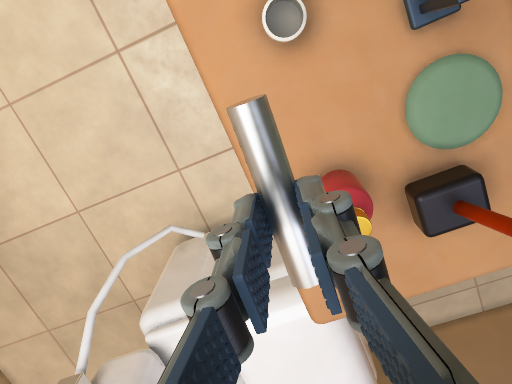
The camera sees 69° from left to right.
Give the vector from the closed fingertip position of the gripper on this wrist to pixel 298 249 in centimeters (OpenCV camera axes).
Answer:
(0.9, 1.4, 1.8)

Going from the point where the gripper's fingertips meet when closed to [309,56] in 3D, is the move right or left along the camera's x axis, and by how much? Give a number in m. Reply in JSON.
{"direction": "right", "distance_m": 0.056}

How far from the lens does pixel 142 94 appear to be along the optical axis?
1294 mm

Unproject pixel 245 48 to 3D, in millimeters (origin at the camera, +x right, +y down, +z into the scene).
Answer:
(-14, -185, 479)

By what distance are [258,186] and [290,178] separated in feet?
0.052

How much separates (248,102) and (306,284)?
3.84 inches

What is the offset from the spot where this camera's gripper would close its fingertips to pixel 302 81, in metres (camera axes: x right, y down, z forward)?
(0.049, -0.161, 0.321)

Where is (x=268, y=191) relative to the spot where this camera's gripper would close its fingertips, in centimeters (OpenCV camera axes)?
(-0.7, -1.5, 0.8)

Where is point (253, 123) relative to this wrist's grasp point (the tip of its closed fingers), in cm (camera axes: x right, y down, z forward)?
(-1.4, -4.6, -0.3)

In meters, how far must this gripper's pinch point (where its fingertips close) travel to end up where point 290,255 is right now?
0.027

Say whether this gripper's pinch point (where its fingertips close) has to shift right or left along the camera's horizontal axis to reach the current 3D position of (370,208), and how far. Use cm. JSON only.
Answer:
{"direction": "right", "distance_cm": 12.8}

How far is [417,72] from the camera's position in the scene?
18.90 inches

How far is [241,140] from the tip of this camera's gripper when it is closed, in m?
0.044

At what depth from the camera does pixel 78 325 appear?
65.41 inches

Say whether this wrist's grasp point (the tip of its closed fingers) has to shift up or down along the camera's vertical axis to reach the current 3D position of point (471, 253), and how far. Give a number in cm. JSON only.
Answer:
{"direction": "down", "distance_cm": 7.9}

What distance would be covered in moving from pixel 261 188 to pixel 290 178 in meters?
0.015

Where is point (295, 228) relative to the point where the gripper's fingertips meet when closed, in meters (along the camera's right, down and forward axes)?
(0.007, 0.003, 0.015)

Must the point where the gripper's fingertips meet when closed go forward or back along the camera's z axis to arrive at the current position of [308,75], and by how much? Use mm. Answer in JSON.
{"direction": "forward", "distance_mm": 318}

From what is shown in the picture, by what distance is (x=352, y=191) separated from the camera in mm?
453

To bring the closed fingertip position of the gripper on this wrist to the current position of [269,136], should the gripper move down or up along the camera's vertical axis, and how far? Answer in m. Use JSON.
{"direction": "up", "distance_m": 0.040}
